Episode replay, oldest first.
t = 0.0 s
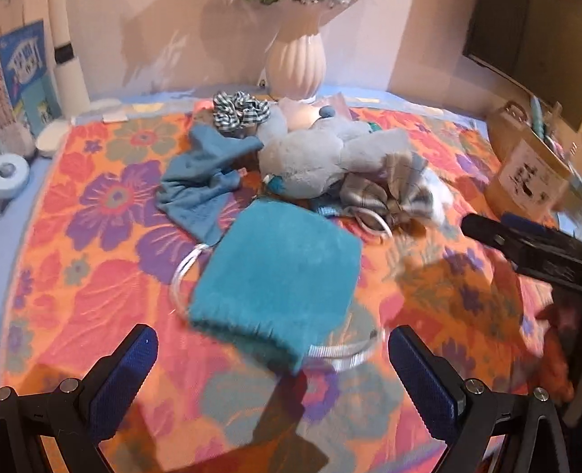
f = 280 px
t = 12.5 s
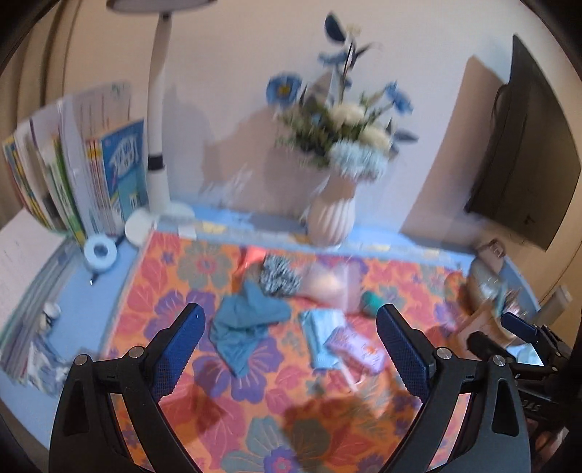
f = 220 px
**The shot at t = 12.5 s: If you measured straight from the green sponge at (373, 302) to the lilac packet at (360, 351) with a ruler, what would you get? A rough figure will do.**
3 in

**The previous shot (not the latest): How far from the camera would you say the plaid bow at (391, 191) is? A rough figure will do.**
8 in

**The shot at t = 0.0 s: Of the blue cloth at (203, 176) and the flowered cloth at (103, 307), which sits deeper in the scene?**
the blue cloth

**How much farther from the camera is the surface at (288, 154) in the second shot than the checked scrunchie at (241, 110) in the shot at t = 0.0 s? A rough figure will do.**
7 in

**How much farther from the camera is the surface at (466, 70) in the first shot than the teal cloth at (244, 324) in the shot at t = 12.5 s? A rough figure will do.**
9 in

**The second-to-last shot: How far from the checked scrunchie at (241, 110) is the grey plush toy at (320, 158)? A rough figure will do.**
5 in

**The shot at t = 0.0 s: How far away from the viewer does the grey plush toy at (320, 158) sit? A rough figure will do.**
8 in

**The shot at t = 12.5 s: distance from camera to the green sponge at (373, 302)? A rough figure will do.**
12 in

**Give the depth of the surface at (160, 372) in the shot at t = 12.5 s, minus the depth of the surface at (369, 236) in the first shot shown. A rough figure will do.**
-7 in

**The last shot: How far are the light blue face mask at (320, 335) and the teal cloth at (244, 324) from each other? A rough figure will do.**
4 in

